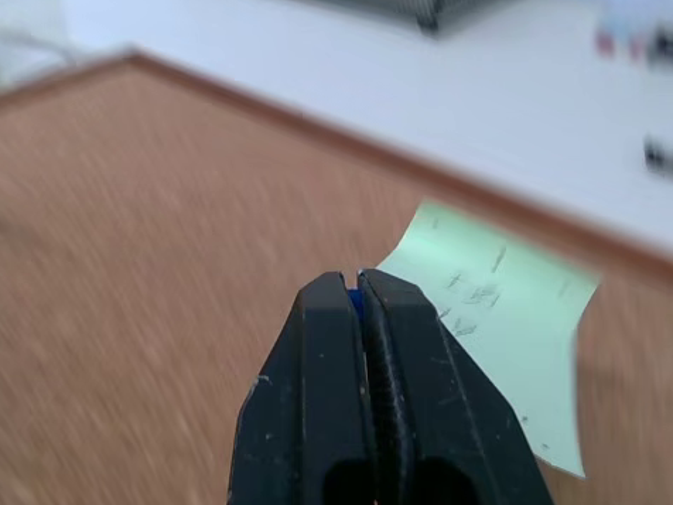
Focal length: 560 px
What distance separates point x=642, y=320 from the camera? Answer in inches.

about 7.6 in

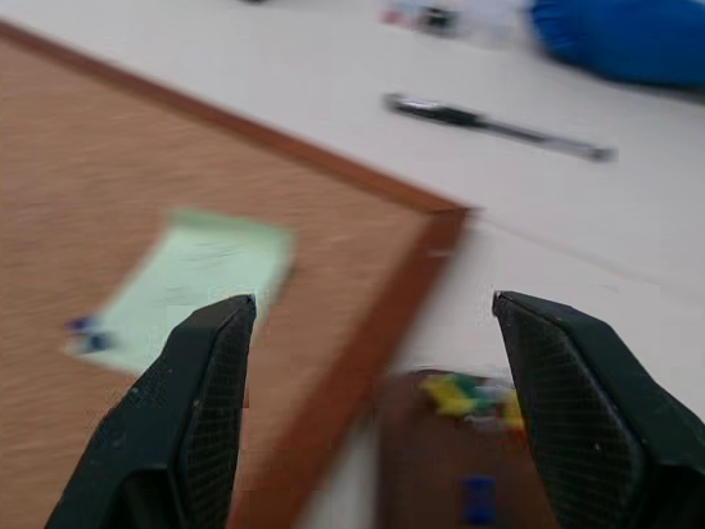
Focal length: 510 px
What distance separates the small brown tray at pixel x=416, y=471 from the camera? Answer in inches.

about 5.6 in

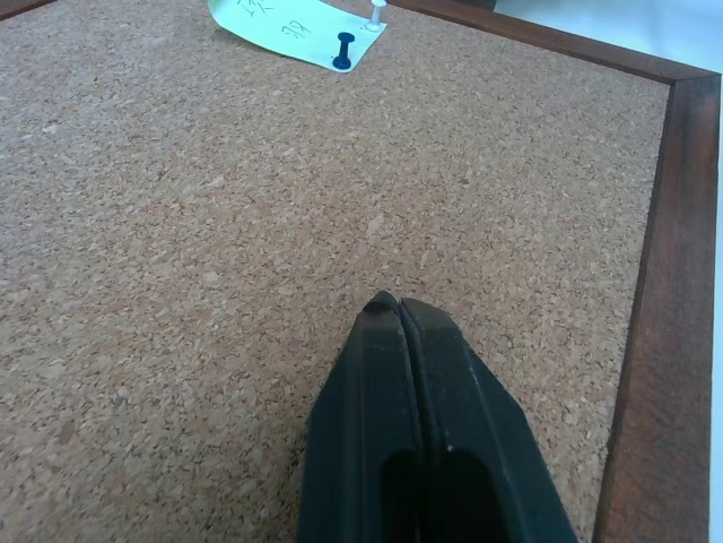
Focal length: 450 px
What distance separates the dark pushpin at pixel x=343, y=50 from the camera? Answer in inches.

about 7.1 in

